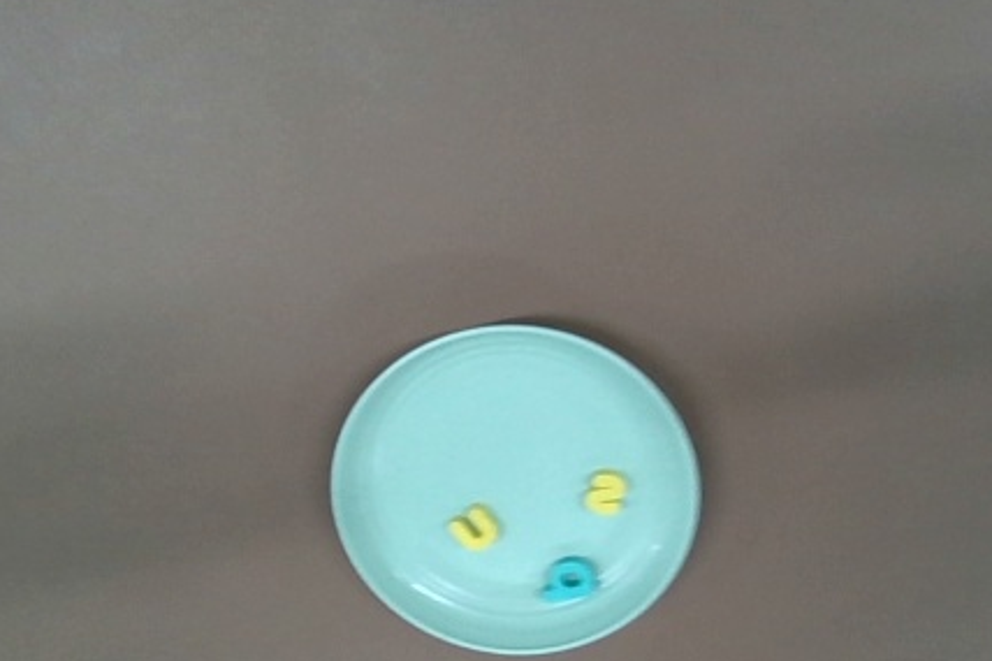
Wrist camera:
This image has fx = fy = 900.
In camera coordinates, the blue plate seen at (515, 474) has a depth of 502 millimeters.
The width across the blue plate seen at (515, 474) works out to 198 millimeters.
